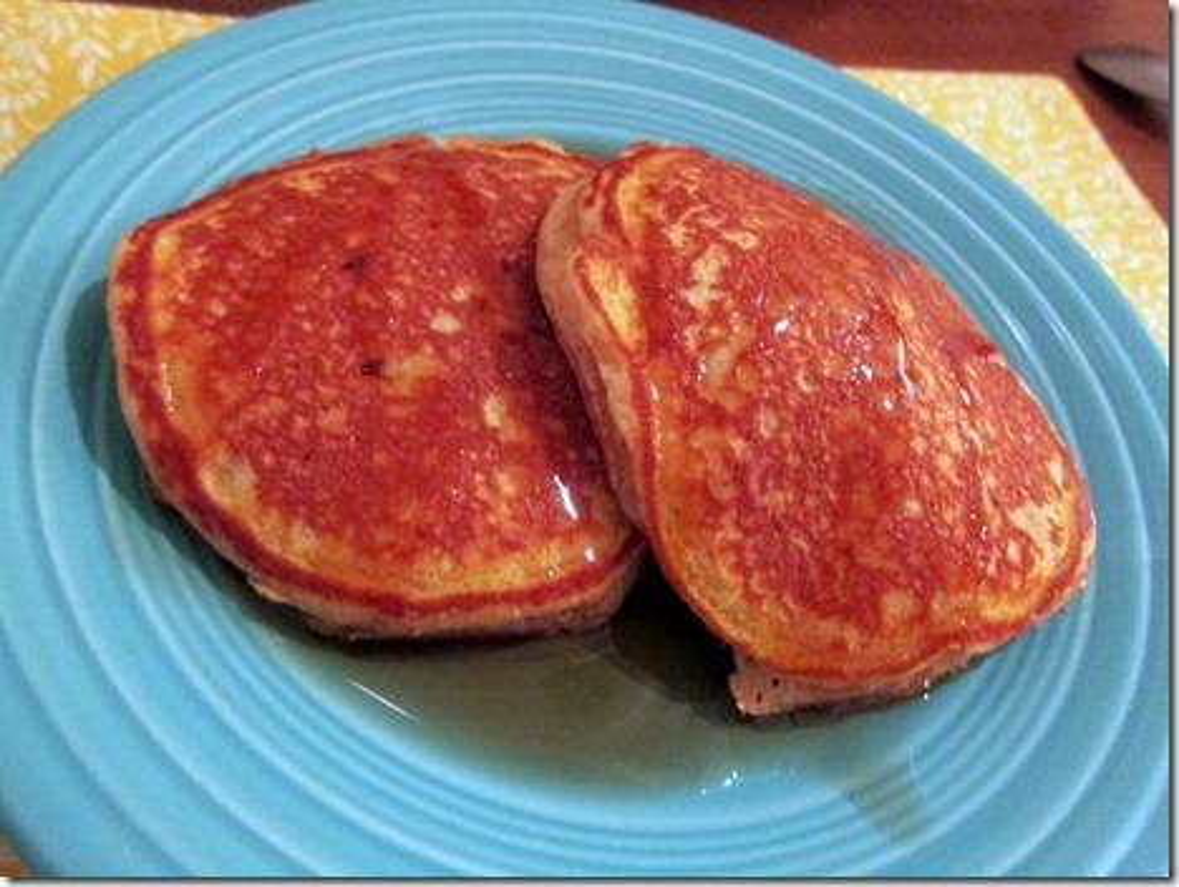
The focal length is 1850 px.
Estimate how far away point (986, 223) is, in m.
0.458
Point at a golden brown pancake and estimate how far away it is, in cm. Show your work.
Position in the image: (807, 432)
Endpoints: (590, 180), (998, 643)
Span in the image = sqrt((998 - 590)^2 + (643 - 180)^2) = 617 px
True span ≈ 12.0 cm
Distance = focal length * true span / span in the image = 1850 * 12.0 / 617 = 36.0 cm
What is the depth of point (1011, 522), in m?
0.370
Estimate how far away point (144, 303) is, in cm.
35.3
